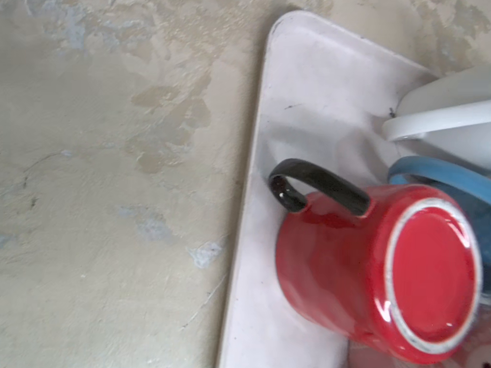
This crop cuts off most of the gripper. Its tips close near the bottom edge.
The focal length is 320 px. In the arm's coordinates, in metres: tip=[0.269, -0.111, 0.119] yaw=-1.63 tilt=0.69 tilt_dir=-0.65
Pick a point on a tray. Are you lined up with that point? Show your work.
Tray: at (310, 96)
Where the gripper would land, going straight down: (183, 282)
Gap right in the picture ~ 0.087 m
Gap up in the picture ~ 0.114 m
Picture right, in the arm's axes = (cos(yaw), sin(yaw)) = (cos(-1.63), sin(-1.63)) = (-0.059, -0.998)
Picture up, in the arm's axes = (-sin(yaw), cos(yaw)) = (0.998, -0.059)
Move = gap right * picture right + gap up * picture up = 0.087 * (-0.059, -0.998) + 0.114 * (0.998, -0.059) = (0.109, -0.094) m
Goal = tip + move = (0.269, -0.111) + (0.109, -0.094) = (0.378, -0.205) m
Length of the move = sqrt(0.109**2 + (-0.094)**2) = 0.144 m
Lined up (within 0.02 m)? 0.144 >= 0.02, so no
